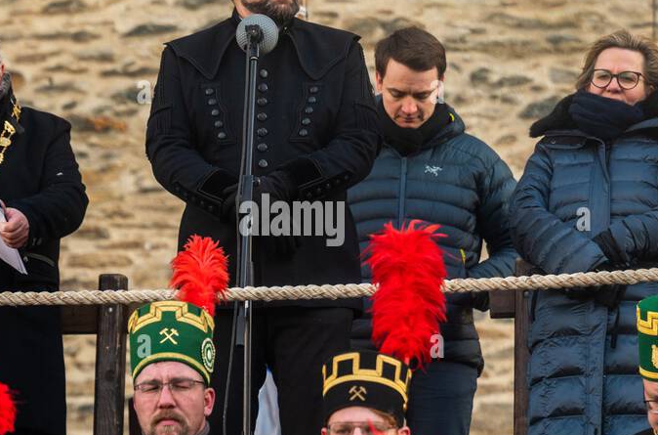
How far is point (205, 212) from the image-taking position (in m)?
14.9

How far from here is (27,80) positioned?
23216mm

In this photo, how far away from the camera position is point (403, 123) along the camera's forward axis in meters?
16.3

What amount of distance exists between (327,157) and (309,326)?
61 cm

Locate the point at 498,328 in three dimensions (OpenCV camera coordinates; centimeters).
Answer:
(85, 56, 2246)

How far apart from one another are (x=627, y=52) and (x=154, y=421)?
3.19m

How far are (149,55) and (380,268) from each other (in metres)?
9.85

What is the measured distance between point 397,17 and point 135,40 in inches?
54.4

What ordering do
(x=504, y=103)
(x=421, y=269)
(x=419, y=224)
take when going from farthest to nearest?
(x=504, y=103) > (x=419, y=224) > (x=421, y=269)

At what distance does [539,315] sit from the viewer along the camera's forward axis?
14.9 meters

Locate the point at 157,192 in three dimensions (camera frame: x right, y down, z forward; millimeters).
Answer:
(-879, -130, 23028)

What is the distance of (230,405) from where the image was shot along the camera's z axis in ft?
47.1

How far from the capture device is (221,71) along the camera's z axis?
15285 mm

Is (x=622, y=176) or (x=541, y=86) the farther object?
(x=541, y=86)

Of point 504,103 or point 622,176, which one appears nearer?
point 622,176

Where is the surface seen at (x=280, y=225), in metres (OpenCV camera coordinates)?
(-0.16, 0.03, 14.61)

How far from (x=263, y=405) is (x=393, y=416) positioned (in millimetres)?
2251

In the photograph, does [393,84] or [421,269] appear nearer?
[421,269]

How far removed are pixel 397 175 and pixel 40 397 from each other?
2053mm

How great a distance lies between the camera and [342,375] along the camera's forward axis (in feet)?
41.5

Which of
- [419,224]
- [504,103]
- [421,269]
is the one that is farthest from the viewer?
[504,103]

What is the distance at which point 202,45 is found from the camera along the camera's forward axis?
1540 centimetres

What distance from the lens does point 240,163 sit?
49.1 feet
